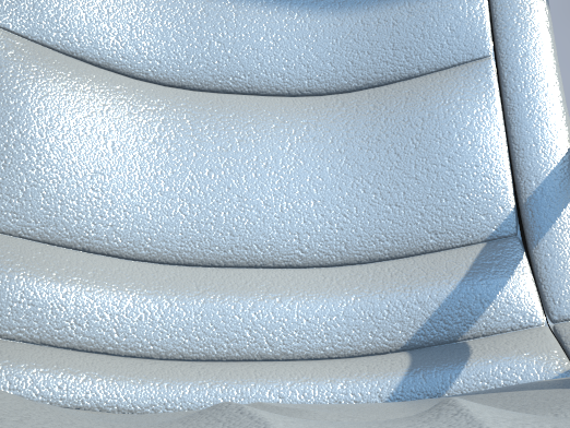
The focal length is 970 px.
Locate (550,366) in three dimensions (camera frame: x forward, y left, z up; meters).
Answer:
(0.82, -0.23, -0.13)

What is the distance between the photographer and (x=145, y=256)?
2.92 ft

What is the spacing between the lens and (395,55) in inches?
39.8

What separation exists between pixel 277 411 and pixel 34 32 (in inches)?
19.1

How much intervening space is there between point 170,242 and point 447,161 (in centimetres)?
28

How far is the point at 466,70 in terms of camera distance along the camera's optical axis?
3.28 feet

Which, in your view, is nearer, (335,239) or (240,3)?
(335,239)

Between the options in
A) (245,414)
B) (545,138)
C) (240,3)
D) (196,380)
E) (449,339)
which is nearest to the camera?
(245,414)

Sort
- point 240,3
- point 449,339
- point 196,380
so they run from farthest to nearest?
point 240,3 → point 449,339 → point 196,380

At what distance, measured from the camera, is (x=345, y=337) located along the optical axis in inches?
34.1

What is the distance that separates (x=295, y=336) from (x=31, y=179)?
27 cm

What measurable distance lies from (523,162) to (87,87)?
0.43 m

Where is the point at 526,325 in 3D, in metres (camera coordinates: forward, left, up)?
(0.87, -0.22, -0.10)

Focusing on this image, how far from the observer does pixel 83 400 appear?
0.76 meters

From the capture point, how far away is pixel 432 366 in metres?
0.82

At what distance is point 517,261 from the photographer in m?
0.91

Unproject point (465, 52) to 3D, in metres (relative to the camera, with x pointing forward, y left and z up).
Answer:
(1.01, -0.19, 0.17)

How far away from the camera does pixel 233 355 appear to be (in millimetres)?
847

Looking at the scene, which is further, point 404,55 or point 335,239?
point 404,55

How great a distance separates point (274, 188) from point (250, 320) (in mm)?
142

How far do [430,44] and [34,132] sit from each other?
1.34 feet

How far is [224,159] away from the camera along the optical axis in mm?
939

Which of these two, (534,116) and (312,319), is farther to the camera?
(534,116)
